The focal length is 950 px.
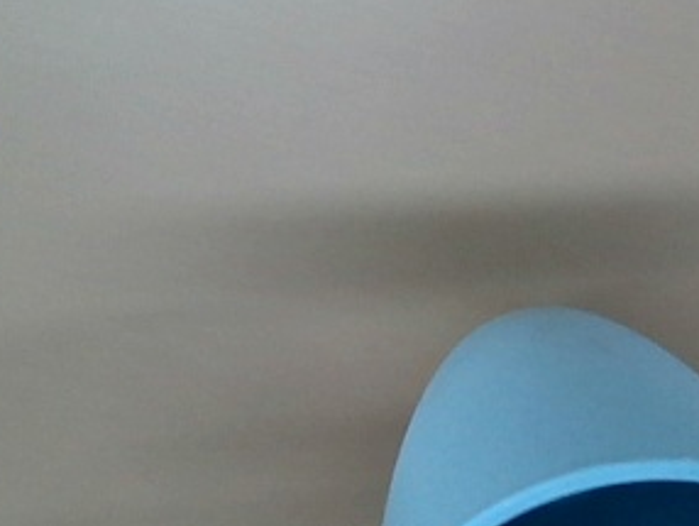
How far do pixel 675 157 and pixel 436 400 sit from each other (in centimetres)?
14.8

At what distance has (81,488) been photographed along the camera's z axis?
0.34m

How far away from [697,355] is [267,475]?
0.511ft

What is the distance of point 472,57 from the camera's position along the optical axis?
11.73 inches

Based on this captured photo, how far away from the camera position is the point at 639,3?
0.29 metres

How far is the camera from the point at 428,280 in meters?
0.32

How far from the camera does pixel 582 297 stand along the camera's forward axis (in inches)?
12.41

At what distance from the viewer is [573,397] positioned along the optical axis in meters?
0.16

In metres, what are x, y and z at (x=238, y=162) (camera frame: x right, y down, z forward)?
(-0.035, -0.033, 0.311)

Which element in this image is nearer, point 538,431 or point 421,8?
point 538,431

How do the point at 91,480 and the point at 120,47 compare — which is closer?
the point at 120,47

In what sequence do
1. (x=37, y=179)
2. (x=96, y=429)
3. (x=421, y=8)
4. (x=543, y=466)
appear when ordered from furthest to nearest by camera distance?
(x=96, y=429) → (x=37, y=179) → (x=421, y=8) → (x=543, y=466)

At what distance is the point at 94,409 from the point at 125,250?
0.190 feet

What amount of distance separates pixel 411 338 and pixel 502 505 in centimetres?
20.0

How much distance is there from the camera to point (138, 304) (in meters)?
0.33

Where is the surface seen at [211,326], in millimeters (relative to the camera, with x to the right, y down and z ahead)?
(-46, 21, 326)

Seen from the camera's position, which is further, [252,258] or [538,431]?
[252,258]

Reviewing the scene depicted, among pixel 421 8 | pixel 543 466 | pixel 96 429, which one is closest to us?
pixel 543 466

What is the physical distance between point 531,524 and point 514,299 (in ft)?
0.30

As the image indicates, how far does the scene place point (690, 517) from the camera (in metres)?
0.21

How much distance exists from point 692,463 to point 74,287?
9.58 inches

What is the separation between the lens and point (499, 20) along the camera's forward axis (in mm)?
294

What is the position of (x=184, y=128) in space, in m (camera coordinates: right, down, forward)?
(-0.052, -0.043, 0.309)
